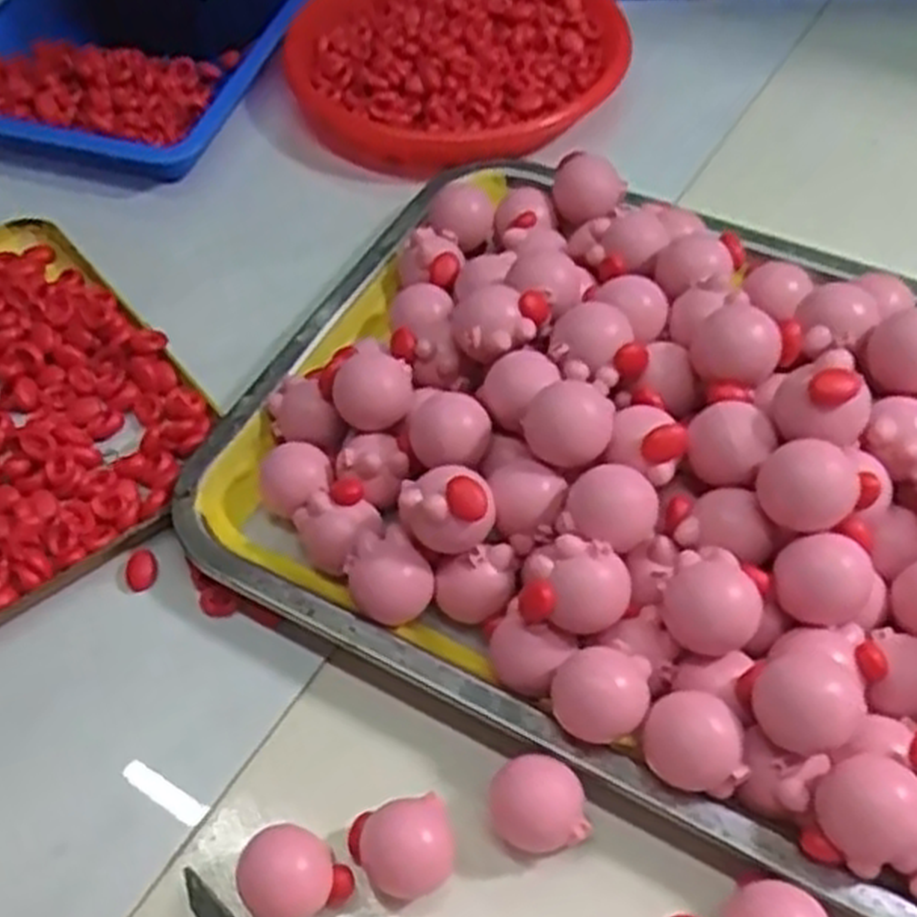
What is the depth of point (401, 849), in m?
0.295
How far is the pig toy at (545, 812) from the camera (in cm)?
31.0
